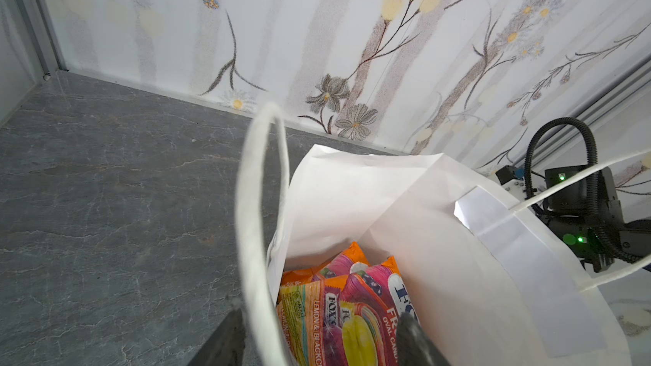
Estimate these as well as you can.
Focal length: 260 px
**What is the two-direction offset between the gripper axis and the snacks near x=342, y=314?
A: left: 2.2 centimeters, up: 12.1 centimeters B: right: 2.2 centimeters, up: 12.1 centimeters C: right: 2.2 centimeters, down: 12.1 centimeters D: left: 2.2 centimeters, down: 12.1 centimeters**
C

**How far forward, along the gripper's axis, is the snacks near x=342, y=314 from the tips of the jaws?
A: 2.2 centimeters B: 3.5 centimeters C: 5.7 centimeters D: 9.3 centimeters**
D

